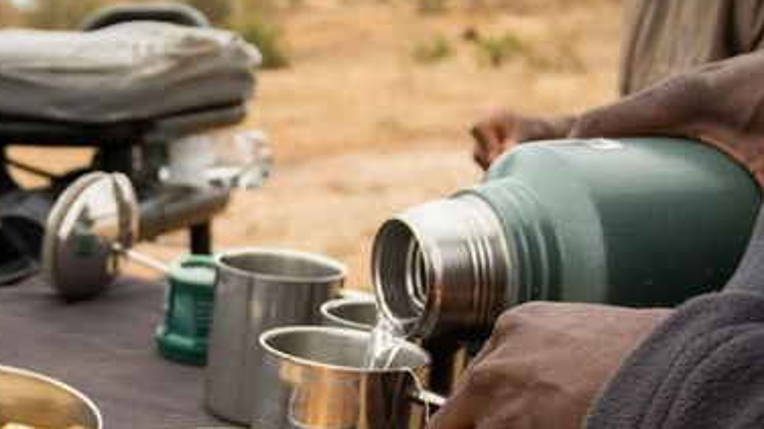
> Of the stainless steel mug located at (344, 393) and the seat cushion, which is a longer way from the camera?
The seat cushion.
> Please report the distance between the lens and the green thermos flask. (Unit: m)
1.080 meters.
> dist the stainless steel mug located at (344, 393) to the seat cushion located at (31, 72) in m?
0.962 meters.
